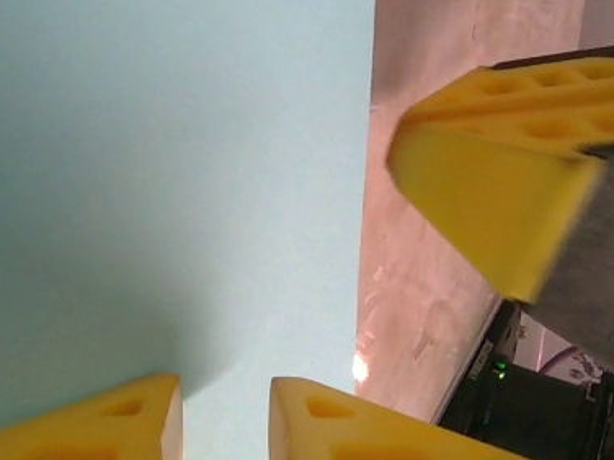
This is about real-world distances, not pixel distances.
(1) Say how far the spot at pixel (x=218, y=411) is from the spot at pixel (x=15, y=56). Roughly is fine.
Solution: roughly 7 cm
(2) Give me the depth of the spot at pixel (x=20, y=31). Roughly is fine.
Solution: roughly 7 cm
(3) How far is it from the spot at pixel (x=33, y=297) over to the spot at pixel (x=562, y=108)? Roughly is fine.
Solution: roughly 12 cm
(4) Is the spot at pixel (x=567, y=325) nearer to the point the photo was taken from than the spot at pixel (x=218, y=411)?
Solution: no
